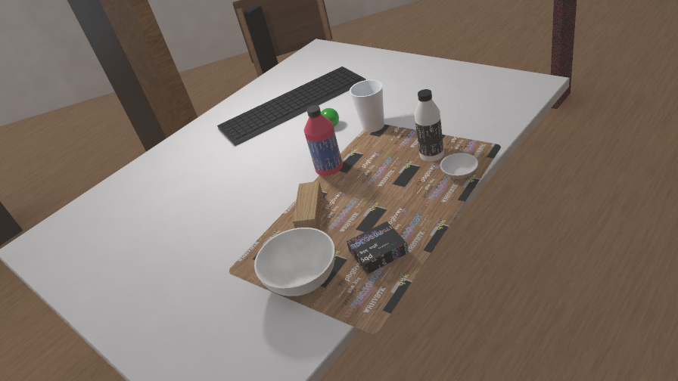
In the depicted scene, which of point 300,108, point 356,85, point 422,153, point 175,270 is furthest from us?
point 300,108

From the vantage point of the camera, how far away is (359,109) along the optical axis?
4.374 feet

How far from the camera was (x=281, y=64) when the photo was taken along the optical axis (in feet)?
5.94

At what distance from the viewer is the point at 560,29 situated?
2515 millimetres

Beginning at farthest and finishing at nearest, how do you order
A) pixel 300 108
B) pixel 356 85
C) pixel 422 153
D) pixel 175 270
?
pixel 300 108 → pixel 356 85 → pixel 422 153 → pixel 175 270

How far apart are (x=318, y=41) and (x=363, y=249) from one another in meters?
1.10

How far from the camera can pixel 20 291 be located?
8.298 feet

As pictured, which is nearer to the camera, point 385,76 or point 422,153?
point 422,153

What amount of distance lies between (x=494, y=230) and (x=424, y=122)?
1.18 m

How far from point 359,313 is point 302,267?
16.7 cm

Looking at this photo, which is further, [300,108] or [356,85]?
[300,108]

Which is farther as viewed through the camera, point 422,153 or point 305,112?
point 305,112

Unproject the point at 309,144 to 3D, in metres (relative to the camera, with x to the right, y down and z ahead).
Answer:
(-0.068, -0.106, 1.227)

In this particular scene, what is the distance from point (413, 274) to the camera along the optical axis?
3.208 ft

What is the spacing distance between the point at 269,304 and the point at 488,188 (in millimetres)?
1646

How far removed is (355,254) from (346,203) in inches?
7.03

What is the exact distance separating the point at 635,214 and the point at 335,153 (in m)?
1.48

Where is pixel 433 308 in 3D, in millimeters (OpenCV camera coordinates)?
(348, 432, 1973)

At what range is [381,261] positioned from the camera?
99.9 cm

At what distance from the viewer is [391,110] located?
1435 mm

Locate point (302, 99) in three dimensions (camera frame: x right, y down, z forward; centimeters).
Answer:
(-10.6, -26.3, 155.2)

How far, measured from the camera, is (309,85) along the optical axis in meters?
1.61

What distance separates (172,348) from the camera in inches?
37.83
